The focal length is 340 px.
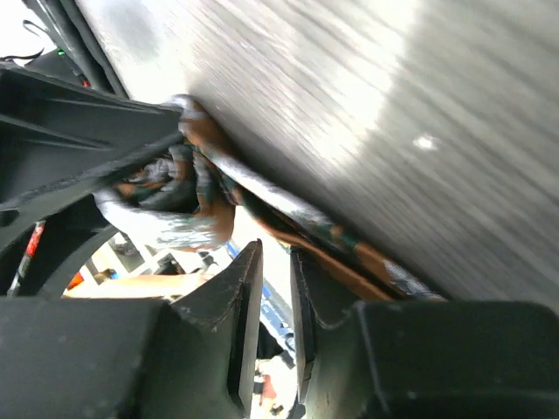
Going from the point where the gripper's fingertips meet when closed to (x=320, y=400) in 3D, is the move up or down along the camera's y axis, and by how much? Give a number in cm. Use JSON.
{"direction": "down", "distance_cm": 1.8}

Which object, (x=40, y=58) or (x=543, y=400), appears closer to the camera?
(x=543, y=400)

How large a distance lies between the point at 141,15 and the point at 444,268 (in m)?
0.14

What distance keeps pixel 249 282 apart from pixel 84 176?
0.09 m

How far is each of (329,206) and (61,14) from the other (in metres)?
0.26

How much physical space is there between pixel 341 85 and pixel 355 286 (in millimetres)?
63

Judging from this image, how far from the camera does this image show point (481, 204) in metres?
0.06

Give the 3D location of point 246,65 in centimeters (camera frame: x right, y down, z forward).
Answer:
(-0.9, -3.8, 9.1)

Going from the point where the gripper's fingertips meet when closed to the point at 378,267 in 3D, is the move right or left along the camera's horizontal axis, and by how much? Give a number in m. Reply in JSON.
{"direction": "right", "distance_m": 0.029}

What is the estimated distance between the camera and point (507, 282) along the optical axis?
6.1 centimetres

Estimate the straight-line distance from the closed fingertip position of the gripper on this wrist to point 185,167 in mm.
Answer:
54

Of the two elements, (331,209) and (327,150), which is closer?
(327,150)

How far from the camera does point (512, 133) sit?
44mm

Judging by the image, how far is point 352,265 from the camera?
10.7cm

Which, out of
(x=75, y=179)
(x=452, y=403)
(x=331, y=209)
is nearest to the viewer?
(x=452, y=403)

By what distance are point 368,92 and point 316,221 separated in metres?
0.05

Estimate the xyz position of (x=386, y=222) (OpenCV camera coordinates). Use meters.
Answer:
(0.026, 0.003, 0.083)

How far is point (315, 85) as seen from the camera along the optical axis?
72mm

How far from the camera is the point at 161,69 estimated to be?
0.16 m

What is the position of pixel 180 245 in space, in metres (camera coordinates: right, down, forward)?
(-0.046, 0.017, 0.157)

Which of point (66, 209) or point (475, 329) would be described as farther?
point (66, 209)

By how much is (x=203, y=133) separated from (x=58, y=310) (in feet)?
0.38

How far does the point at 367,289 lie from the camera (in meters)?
0.10

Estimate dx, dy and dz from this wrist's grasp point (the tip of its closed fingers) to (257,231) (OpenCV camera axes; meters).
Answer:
(-0.012, -0.003, 0.071)

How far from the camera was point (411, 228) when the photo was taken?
0.07m

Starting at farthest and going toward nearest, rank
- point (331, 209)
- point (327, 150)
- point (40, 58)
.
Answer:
point (40, 58) → point (331, 209) → point (327, 150)

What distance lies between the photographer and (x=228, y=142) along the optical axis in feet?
0.48
